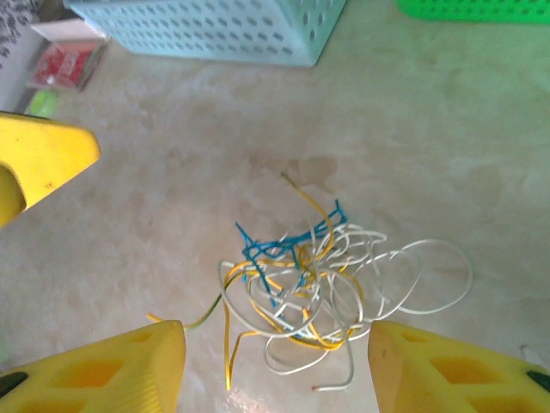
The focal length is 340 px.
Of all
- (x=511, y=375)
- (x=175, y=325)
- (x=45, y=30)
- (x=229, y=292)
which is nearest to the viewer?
(x=511, y=375)

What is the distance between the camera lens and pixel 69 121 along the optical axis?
439 millimetres

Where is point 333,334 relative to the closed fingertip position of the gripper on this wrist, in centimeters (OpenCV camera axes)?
(3.4, 3.7, 10.5)

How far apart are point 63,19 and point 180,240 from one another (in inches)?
15.73

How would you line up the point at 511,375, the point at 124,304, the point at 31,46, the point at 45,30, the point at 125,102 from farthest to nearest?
the point at 31,46
the point at 45,30
the point at 125,102
the point at 124,304
the point at 511,375

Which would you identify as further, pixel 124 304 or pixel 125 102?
pixel 125 102

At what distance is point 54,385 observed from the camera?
6.1cm

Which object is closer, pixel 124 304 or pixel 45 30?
pixel 124 304

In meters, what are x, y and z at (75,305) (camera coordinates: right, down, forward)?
(-0.187, 0.090, 0.314)

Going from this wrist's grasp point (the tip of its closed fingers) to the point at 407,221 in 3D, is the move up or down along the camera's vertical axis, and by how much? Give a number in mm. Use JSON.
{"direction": "up", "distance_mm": 29}

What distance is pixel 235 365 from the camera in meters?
0.220

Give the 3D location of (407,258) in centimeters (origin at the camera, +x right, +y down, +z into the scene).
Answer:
(7.6, 2.8, 19.3)

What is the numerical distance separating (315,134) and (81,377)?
21.4cm

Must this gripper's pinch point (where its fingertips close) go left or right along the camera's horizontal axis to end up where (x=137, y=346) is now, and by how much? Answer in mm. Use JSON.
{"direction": "left", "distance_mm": 31}

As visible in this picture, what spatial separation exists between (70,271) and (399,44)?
35.6cm

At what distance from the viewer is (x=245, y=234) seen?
24.8 cm

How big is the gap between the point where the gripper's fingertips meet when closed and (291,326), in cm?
12.1

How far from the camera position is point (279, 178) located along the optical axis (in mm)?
253

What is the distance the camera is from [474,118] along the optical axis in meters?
0.200

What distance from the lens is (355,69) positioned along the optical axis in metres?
0.253

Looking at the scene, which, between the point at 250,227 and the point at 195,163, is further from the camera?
the point at 195,163

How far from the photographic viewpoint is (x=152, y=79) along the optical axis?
1.241ft

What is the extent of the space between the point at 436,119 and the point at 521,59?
0.186 feet

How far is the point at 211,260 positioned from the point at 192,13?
191 millimetres

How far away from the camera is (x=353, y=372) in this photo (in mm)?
186

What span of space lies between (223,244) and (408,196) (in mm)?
136

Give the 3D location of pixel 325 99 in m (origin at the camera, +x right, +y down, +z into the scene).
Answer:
(0.038, -0.084, 0.257)
